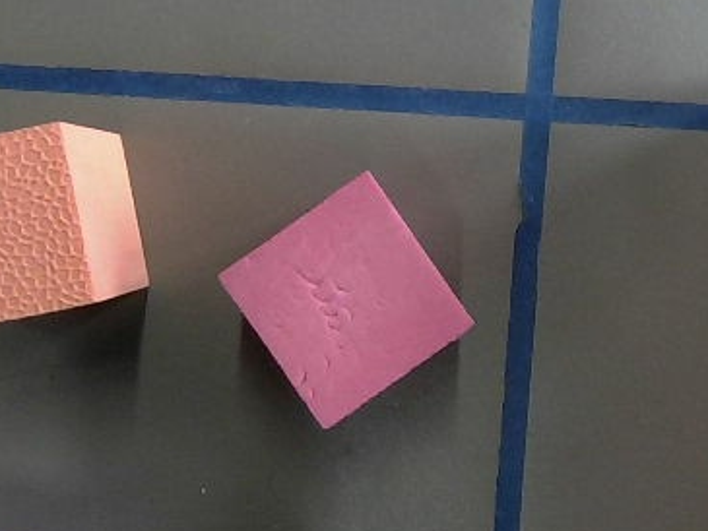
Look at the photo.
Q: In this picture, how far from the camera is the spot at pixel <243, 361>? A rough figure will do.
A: approx. 35 cm
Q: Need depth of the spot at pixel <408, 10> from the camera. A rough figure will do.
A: approx. 34 cm
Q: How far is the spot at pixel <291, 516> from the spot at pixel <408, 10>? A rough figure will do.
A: approx. 20 cm
